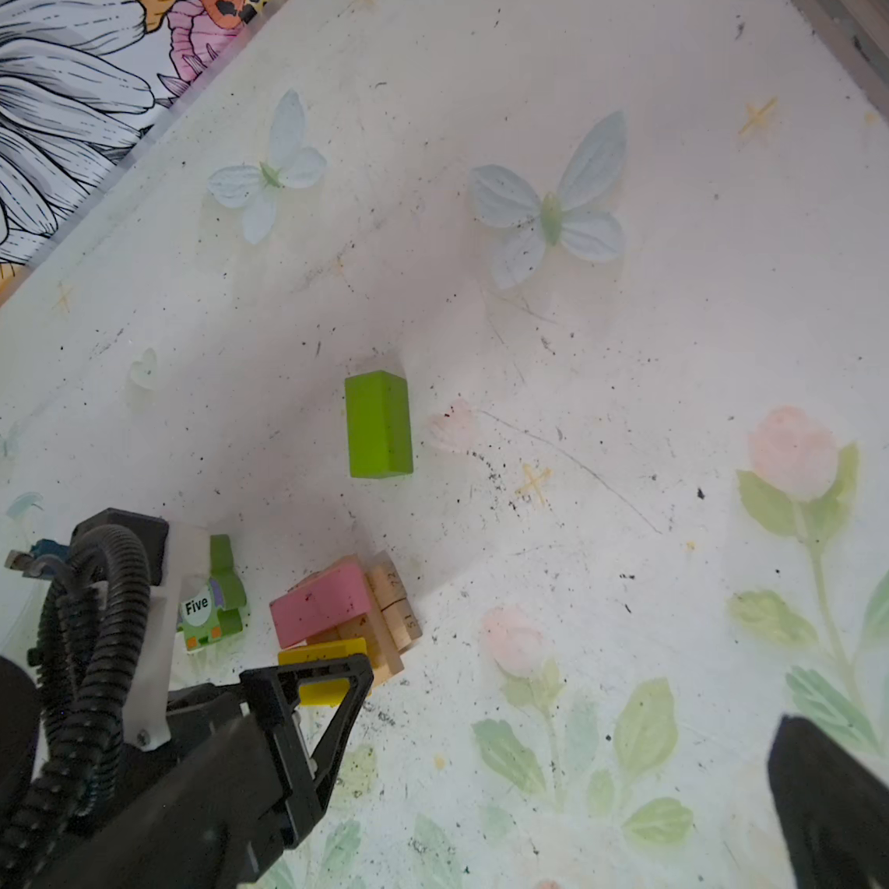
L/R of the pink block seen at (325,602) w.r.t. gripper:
left
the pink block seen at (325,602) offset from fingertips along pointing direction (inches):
7.1
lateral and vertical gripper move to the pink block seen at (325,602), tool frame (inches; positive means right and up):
-4.3, -5.0
